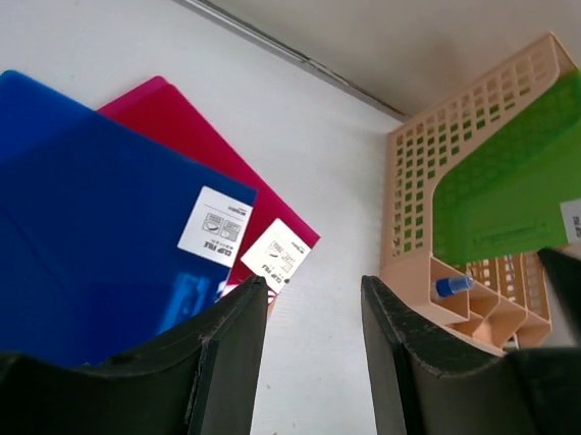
Which direction should a lid resting on the green folder be shifted in the image to cover the red notebook instead, left or right? Answer: left
Sliding the blue cover seen at [98, 200] straight sideways out of the frame, which way is the longer trip, right or left? Answer: right
In which direction, leftward or rightward from the camera, would a sideways sweep of the green folder bring it into contact with the red notebook? Answer: leftward
If this image were a map with north pointing up, which of the green folder or the red notebook would lie further north? Answer: the green folder
